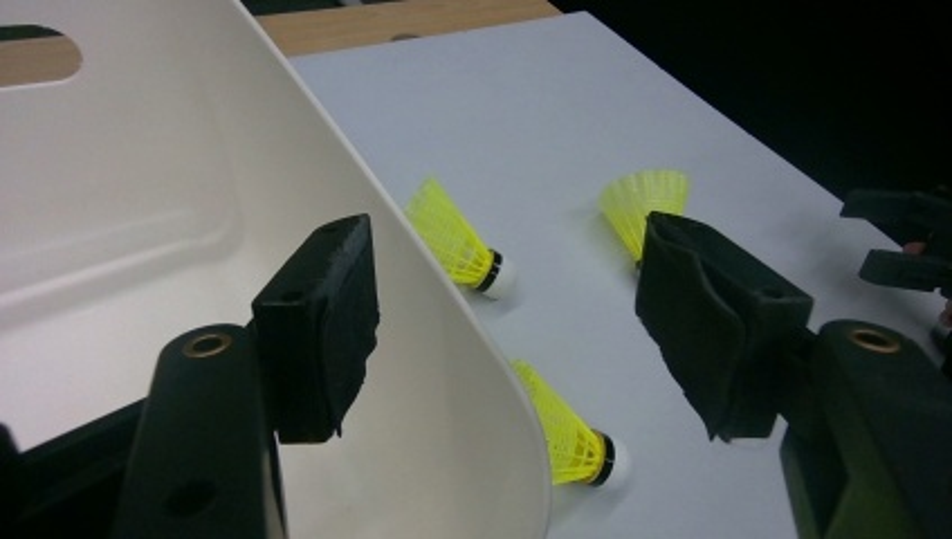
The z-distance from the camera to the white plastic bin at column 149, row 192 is 0.26 m.
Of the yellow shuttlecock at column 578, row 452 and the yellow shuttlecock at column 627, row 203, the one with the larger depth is the yellow shuttlecock at column 627, row 203.
